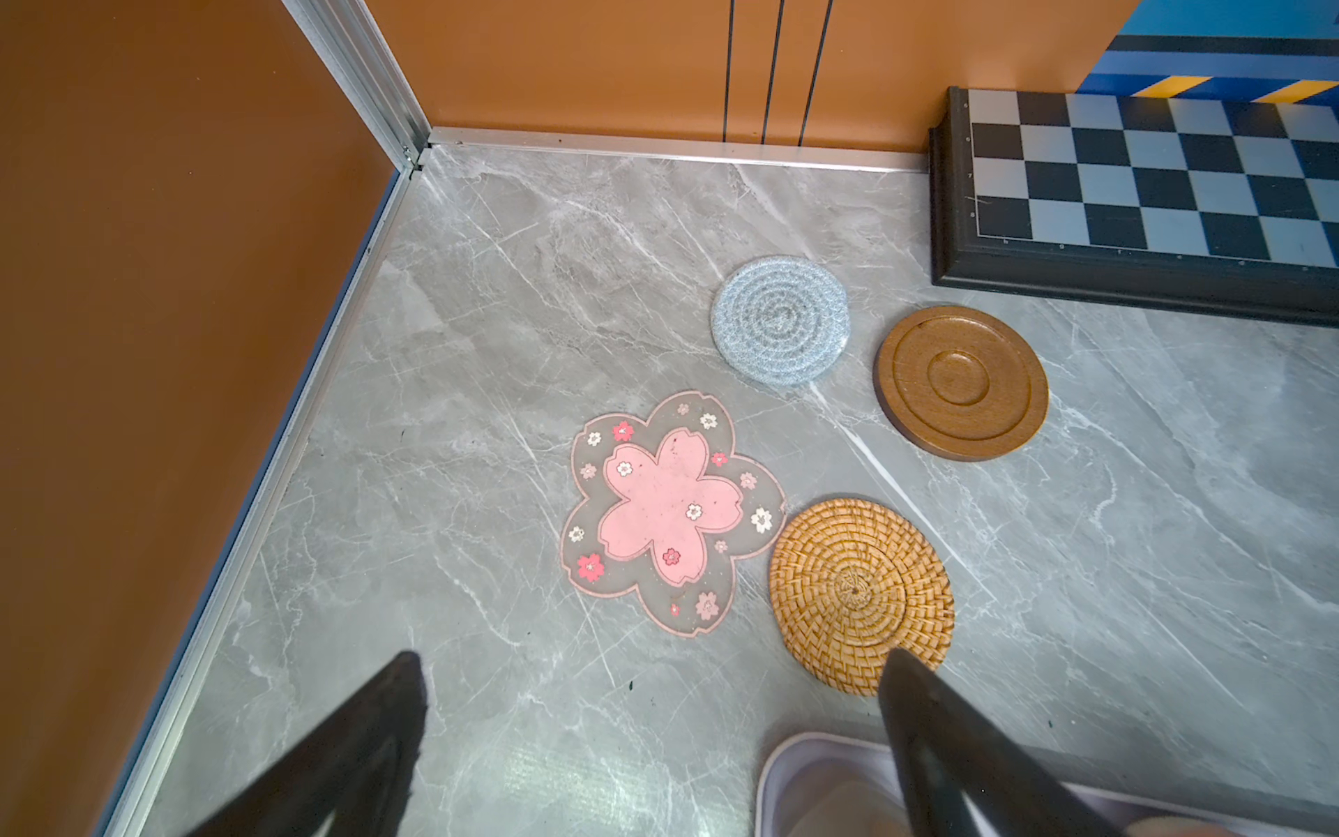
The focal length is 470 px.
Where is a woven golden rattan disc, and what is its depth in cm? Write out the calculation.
Location: (862, 597)
Edges: (780, 626), (939, 559)
Size in the image = sqrt((939 - 780)^2 + (626 - 559)^2) = 173 px
Physical size ≈ 10.6 cm
Distance = focal length * physical size / size in the image = 470 * 10.6 / 173 = 28.8 cm
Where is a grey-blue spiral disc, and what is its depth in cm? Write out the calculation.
Location: (778, 312)
Edges: (723, 286), (840, 353)
Size in the image = sqrt((840 - 723)^2 + (353 - 286)^2) = 135 px
Physical size ≈ 10.2 cm
Distance = focal length * physical size / size in the image = 470 * 10.2 / 135 = 35.5 cm
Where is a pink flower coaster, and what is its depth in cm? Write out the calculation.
Location: (681, 510)
Edges: (604, 597), (726, 411)
Size in the image = sqrt((726 - 604)^2 + (597 - 411)^2) = 222 px
Physical size ≈ 14.7 cm
Distance = focal length * physical size / size in the image = 470 * 14.7 / 222 = 31.1 cm
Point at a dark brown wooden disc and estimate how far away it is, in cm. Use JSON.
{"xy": [959, 376], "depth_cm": 33.4}
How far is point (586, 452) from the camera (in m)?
0.34
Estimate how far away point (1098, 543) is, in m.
0.29
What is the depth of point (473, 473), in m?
0.35
